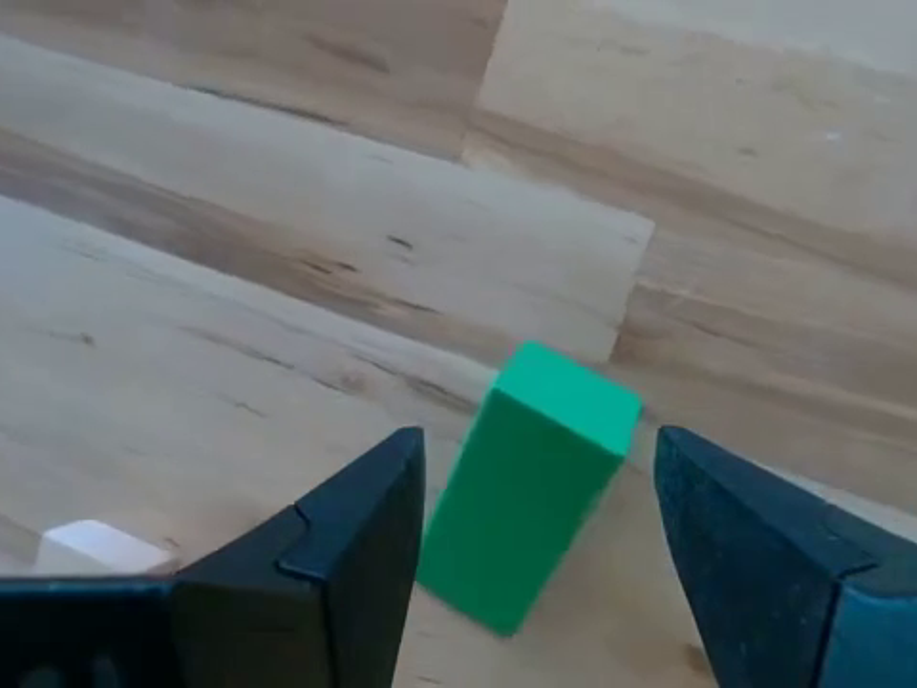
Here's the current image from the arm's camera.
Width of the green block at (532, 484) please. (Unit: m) 0.031
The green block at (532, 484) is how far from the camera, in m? 0.130
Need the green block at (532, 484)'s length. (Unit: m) 0.065
